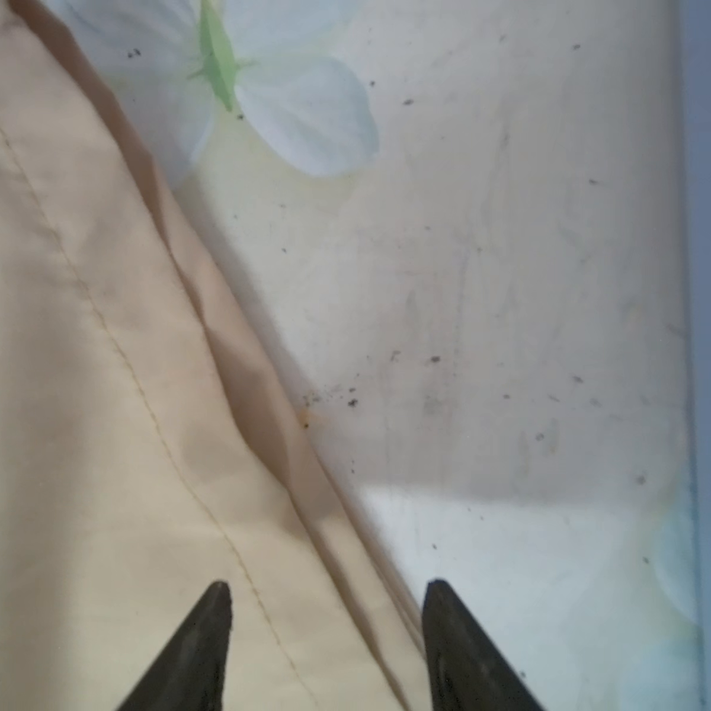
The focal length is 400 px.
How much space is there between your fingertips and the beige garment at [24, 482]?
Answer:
9.1 centimetres
